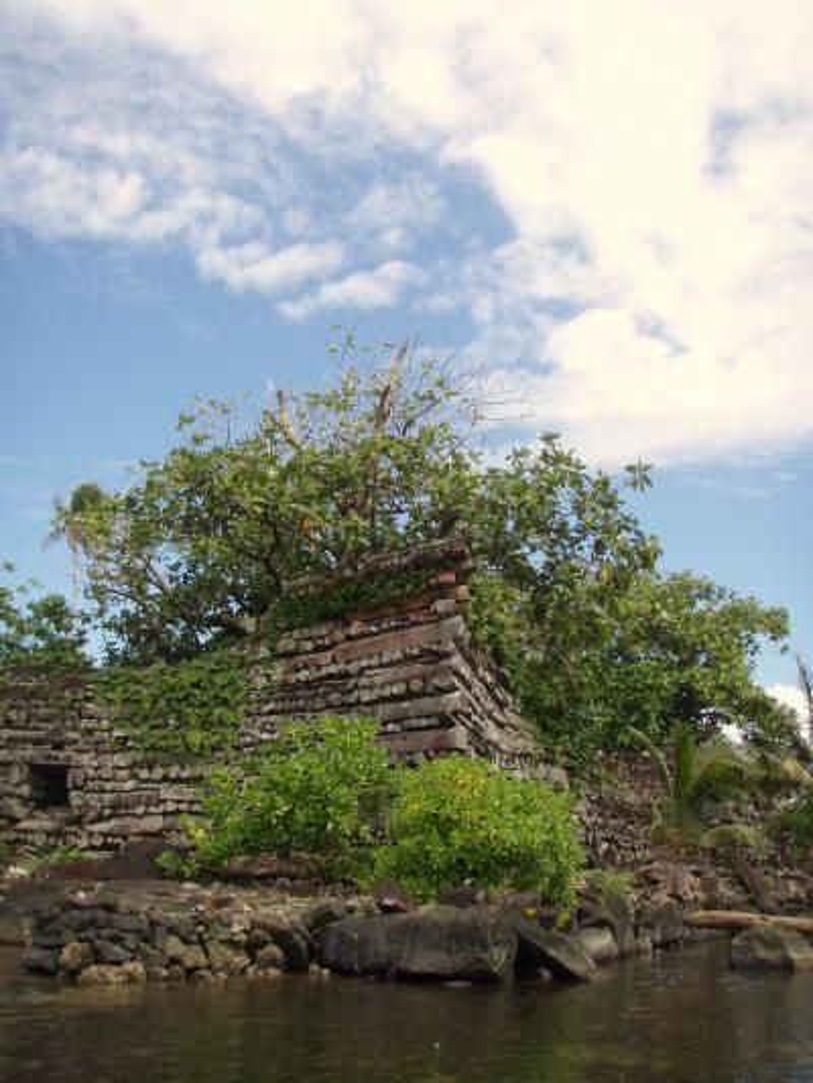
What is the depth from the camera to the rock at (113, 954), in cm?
857.0
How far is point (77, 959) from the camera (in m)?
8.45
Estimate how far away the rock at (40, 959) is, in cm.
860.2
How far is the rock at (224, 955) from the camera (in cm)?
884.4
